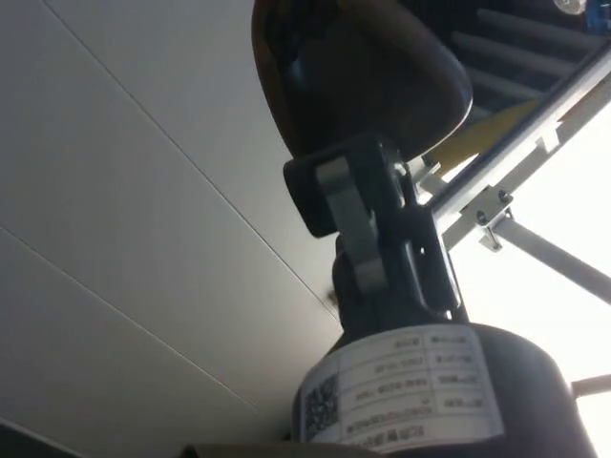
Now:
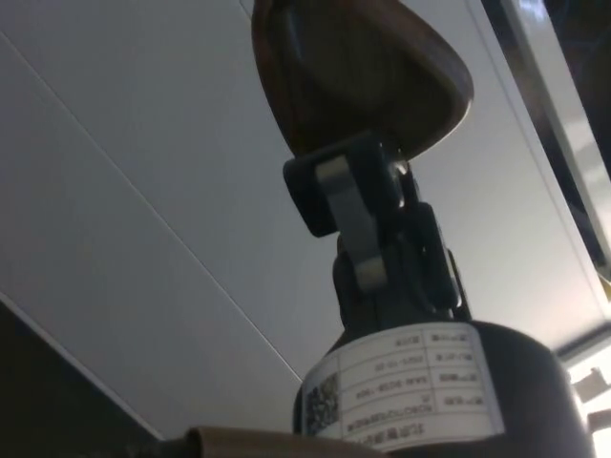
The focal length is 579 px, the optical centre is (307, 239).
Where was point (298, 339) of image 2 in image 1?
[148, 300]
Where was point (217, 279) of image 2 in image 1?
[49, 259]
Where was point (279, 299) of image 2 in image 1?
[120, 265]
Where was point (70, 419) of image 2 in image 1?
out of view
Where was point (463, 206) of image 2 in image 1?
[277, 144]
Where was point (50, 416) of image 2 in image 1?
out of view
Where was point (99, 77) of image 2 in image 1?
out of view
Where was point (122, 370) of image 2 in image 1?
out of view
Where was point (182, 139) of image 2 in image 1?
out of view
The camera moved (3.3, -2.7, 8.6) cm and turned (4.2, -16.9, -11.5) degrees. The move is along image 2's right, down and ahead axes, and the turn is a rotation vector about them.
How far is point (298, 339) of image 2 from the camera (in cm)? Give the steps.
In image 1: (148, 300)
Lens distortion: small
With the camera's turn undone = (148, 300) rotated by (-4.2, 16.9, 11.5) degrees = (308, 325)
Disparity in y = 325 - 339 = -14 px
Pixels from centre = 325 - 239 = 86 px
Depth = (focal length · move down - pixels from centre · move ahead) / disparity = (579 · (-2.7) - 86 · 8.6) / (-14) = (-1563.3 - 739.6) / (-14) = -2302.9 / (-14) = 164.5 cm
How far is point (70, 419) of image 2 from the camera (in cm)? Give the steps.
In image 1: out of view, so can't triangulate
Depth ≈ 166.5 cm
